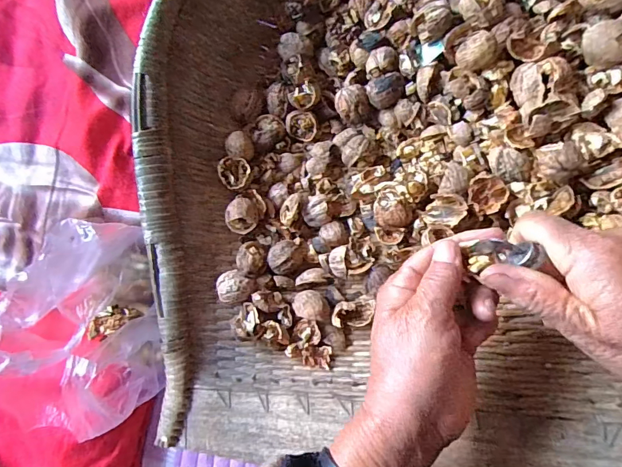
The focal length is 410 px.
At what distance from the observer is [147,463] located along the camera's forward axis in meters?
0.469

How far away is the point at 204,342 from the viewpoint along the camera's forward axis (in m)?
0.371

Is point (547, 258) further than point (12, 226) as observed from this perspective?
No

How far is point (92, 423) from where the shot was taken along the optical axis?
12.18 inches

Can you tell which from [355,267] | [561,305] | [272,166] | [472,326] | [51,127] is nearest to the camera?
[561,305]

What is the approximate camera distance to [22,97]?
1.547 ft

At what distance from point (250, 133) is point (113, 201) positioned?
0.171 m

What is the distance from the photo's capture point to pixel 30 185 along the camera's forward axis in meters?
0.463

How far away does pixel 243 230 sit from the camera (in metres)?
0.388

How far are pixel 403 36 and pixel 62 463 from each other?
563 mm

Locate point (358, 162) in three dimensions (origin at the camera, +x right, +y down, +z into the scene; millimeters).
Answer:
(44, -67, 391)

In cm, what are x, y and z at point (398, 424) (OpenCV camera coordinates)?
(4.7, 10.4, 22.7)

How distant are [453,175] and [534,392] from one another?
6.57 inches

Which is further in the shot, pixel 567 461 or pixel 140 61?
pixel 140 61

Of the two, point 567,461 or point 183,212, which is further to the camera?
point 183,212

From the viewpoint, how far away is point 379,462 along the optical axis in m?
0.227

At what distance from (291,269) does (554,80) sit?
253mm

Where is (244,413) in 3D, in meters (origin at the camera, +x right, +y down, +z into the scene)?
(-0.057, 0.154, 0.345)

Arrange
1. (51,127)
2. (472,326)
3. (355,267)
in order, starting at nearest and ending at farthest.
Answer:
(472,326) → (355,267) → (51,127)

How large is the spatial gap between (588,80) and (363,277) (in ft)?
0.731

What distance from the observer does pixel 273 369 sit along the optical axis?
0.362 m

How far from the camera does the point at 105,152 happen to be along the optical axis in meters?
0.441

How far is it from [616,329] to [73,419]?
362 mm
